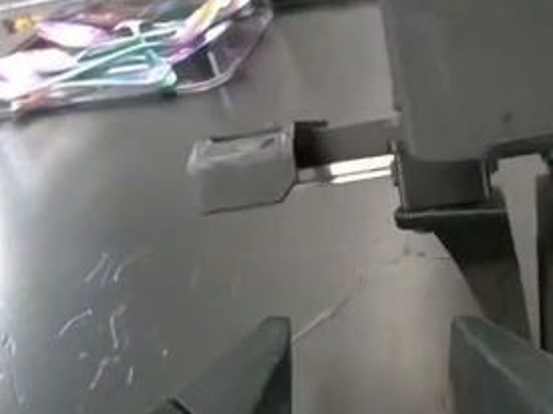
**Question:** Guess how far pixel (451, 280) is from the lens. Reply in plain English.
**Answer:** Along the camera's viewing axis, pixel (451, 280) is 9.7 in out.

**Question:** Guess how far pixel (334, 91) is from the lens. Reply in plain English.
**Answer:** Along the camera's viewing axis, pixel (334, 91) is 16.1 in out.

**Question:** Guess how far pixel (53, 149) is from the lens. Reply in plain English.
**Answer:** Along the camera's viewing axis, pixel (53, 149) is 17.8 in out.

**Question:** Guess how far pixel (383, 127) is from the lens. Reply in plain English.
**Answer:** Along the camera's viewing axis, pixel (383, 127) is 7.6 in out.

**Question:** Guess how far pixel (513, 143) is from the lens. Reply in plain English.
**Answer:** Along the camera's viewing axis, pixel (513, 143) is 4.9 in out.

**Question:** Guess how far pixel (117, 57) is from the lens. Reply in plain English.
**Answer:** Along the camera's viewing axis, pixel (117, 57) is 20.8 in out.

